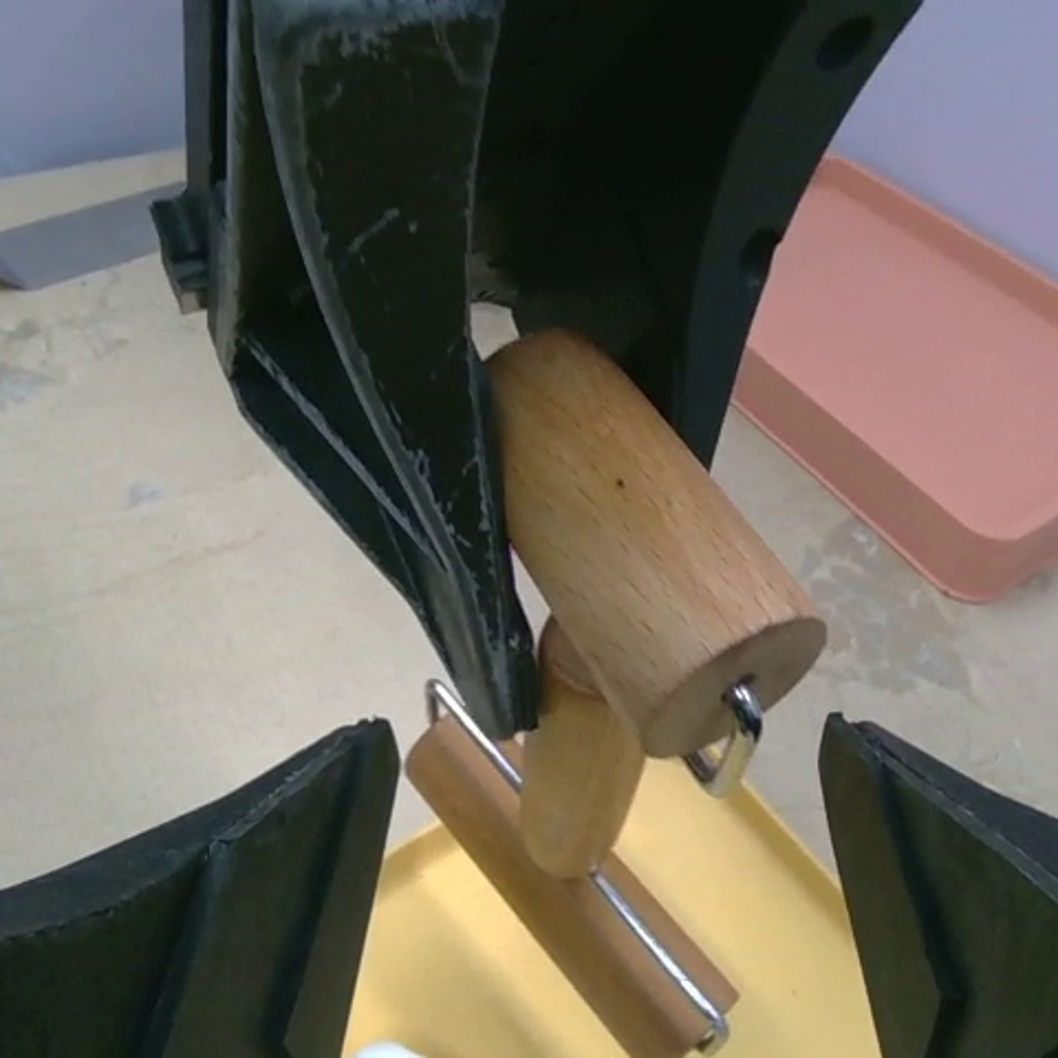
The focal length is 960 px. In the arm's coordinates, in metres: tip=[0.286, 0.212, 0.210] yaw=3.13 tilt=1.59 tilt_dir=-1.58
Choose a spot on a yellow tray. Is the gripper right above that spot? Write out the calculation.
Yellow tray: pixel (463, 992)
Where the gripper would land: (603, 749)
Gap right in the picture ≈ -0.029 m
Gap up in the picture ≈ 0.025 m (as if seen from straight overhead; perspective puts the point's pixel below the landing spot)
Picture right, in the arm's axes = (cos(yaw), sin(yaw)) = (cos(3.13), sin(3.13)) = (-1.000, 0.012)
Picture up, in the arm's axes = (-sin(yaw), cos(yaw)) = (-0.012, -1.000)
Move = gap right * picture right + gap up * picture up = -0.029 * (-1.000, 0.012) + 0.025 * (-0.012, -1.000) = (0.029, -0.025) m
Goal = tip + move = (0.286, 0.212) + (0.029, -0.025) = (0.315, 0.187) m
Distance to move = sqrt(0.029^2 + (-0.025)^2) = 0.038 m
Lined up (within 0.02 m)? 0.038 >= 0.02, so no
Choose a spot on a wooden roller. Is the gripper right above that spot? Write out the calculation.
Wooden roller: pixel (684, 611)
Where the gripper would land: (603, 749)
Gap right in the picture ≈ 0.006 m
Gap up in the picture ≈ -0.009 m (as if seen from straight overhead; perspective puts the point's pixel above the landing spot)
Picture right, in the arm's axes = (cos(yaw), sin(yaw)) = (cos(3.13), sin(3.13)) = (-1.000, 0.012)
Picture up, in the arm's axes = (-sin(yaw), cos(yaw)) = (-0.012, -1.000)
Move = gap right * picture right + gap up * picture up = 0.006 * (-1.000, 0.012) + (-0.009) * (-0.012, -1.000) = (-0.006, 0.009) m
Goal = tip + move = (0.286, 0.212) + (-0.006, 0.009) = (0.280, 0.221) m
Distance to move = sqrt((-0.006)^2 + 0.009^2) = 0.011 m
Lined up (within 0.02 m)? 0.011 < 0.02, so yes
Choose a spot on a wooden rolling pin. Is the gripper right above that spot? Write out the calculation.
Wooden rolling pin: pixel (450, 776)
Where the gripper would land: (603, 749)
Gap right in the picture ≈ -0.032 m
Gap up in the picture ≈ 0.043 m (as if seen from straight overhead; perspective puts the point's pixel below the landing spot)
Picture right, in the arm's axes = (cos(yaw), sin(yaw)) = (cos(3.13), sin(3.13)) = (-1.000, 0.012)
Picture up, in the arm's axes = (-sin(yaw), cos(yaw)) = (-0.012, -1.000)
Move = gap right * picture right + gap up * picture up = -0.032 * (-1.000, 0.012) + 0.043 * (-0.012, -1.000) = (0.031, -0.043) m
Goal = tip + move = (0.286, 0.212) + (0.031, -0.043) = (0.317, 0.169) m
Distance to move = sqrt(0.031^2 + (-0.043)^2) = 0.053 m
Lined up (within 0.02 m)? 0.053 >= 0.02, so no
